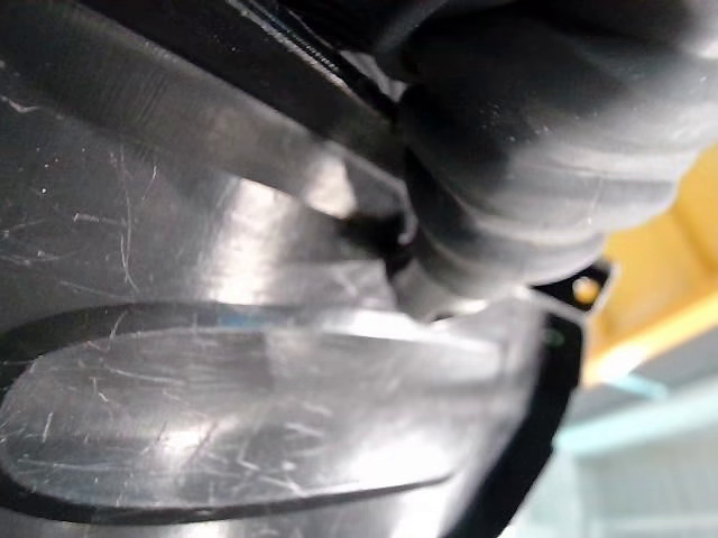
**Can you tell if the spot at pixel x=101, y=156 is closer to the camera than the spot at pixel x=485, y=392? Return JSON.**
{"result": true}

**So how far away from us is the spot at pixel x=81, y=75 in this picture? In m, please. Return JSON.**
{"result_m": 0.062}

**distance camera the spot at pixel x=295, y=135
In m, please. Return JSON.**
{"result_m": 0.081}

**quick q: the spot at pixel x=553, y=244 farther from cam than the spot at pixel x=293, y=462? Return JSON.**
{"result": false}

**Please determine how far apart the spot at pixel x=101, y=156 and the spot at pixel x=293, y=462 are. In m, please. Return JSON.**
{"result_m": 0.104}

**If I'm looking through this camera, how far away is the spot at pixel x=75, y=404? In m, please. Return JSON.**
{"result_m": 0.084}

